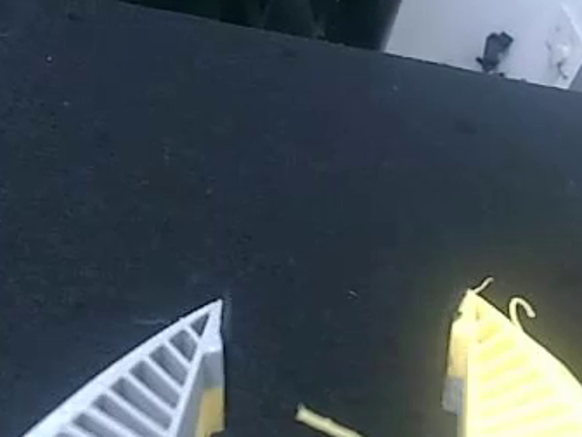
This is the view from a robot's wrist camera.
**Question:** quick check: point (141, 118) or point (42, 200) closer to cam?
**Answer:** Point (42, 200) is in front.

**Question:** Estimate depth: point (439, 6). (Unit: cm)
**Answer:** It's roughly 172.6 cm from the lens.

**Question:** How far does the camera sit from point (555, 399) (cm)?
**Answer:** Estimated at 10.8 cm.

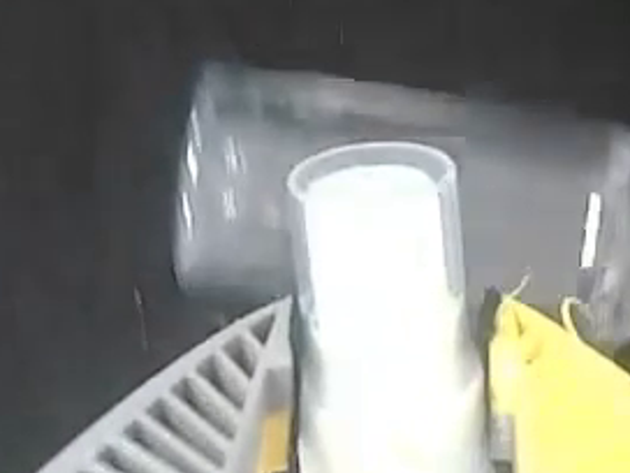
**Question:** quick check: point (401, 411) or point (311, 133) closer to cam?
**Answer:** Point (401, 411) is in front.

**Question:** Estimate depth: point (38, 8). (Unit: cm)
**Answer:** It's roughly 22.7 cm from the lens.

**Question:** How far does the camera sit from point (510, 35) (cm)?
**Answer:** Estimated at 21.7 cm.

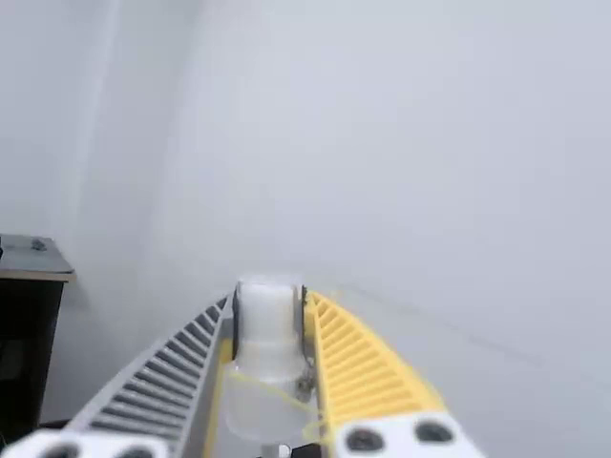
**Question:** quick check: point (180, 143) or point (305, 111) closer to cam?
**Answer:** Point (305, 111) is in front.

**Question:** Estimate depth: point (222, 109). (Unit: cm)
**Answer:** It's roughly 85.1 cm from the lens.

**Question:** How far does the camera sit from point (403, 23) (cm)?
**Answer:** Estimated at 62.6 cm.

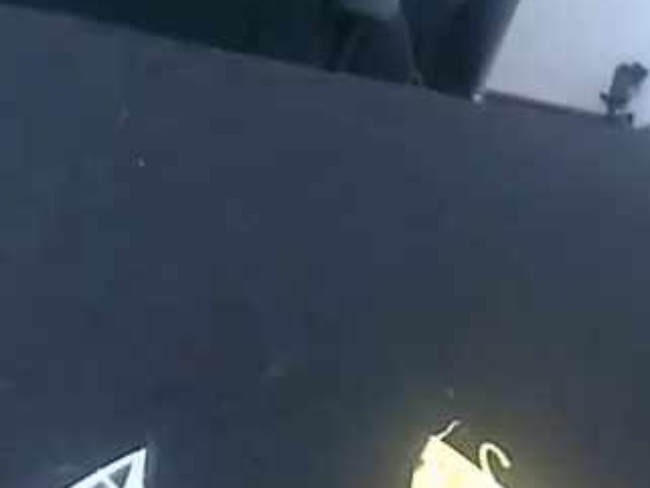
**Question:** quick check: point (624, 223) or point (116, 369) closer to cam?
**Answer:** Point (116, 369) is in front.

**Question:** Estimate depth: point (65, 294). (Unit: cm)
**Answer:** It's roughly 30.3 cm from the lens.

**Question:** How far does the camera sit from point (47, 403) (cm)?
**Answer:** Estimated at 27.0 cm.

